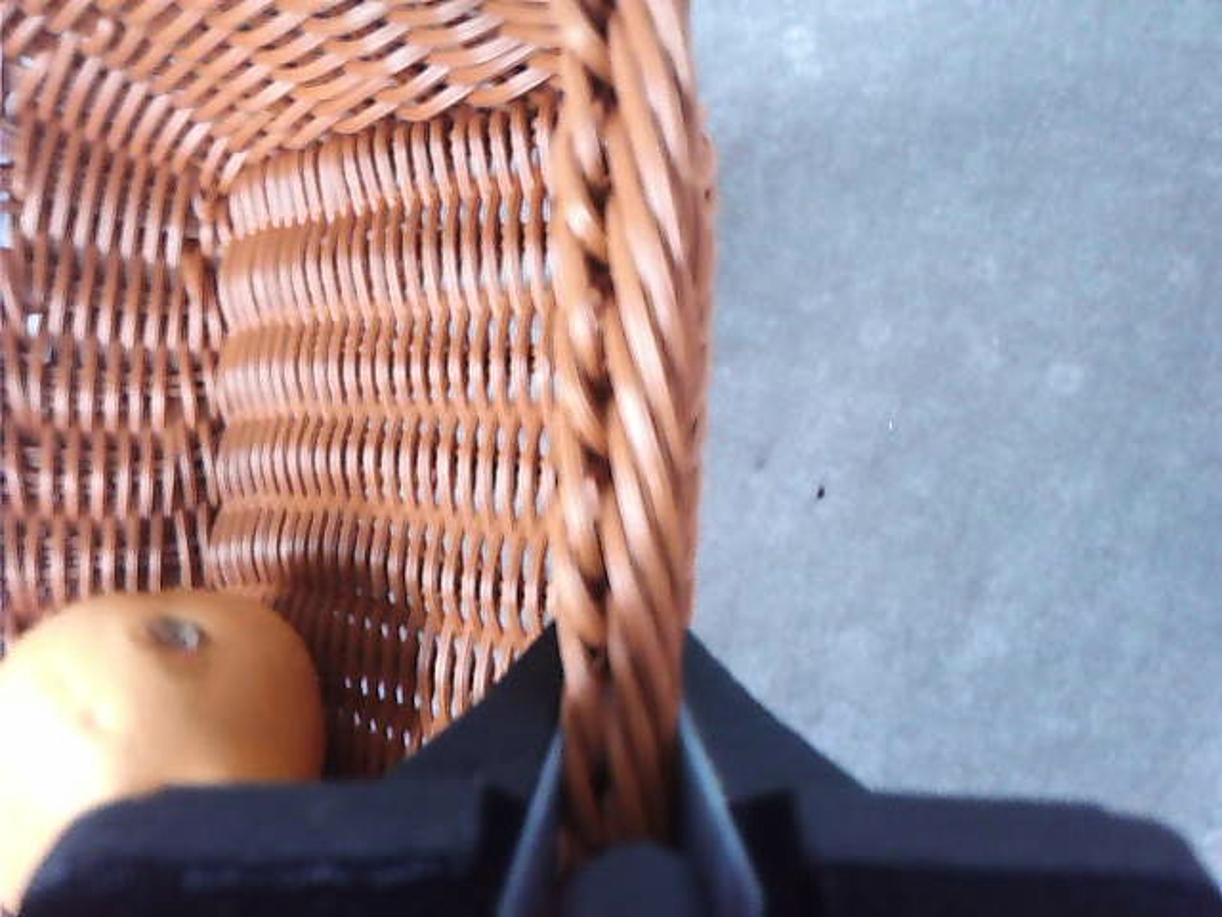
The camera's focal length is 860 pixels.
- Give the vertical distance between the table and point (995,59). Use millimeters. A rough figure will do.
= 0
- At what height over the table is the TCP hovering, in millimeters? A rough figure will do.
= 178
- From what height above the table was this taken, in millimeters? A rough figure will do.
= 303
